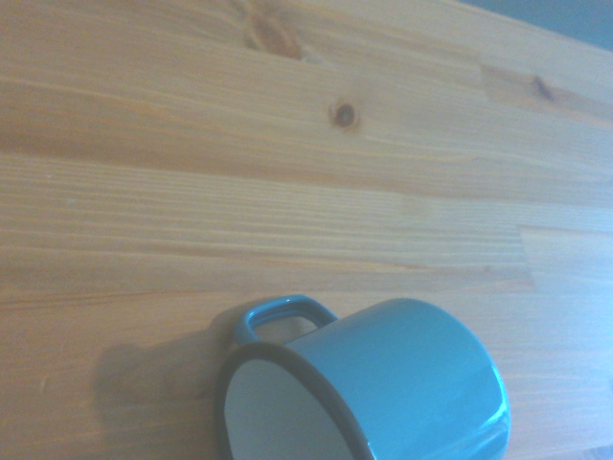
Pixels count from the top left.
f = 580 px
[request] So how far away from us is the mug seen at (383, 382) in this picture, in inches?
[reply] 7 inches
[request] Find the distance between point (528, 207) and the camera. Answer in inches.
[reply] 15 inches
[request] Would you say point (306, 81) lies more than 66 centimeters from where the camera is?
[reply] no
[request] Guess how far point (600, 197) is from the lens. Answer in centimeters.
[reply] 43 centimeters
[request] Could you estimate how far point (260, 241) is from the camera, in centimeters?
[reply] 28 centimeters
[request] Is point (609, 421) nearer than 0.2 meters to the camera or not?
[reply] no
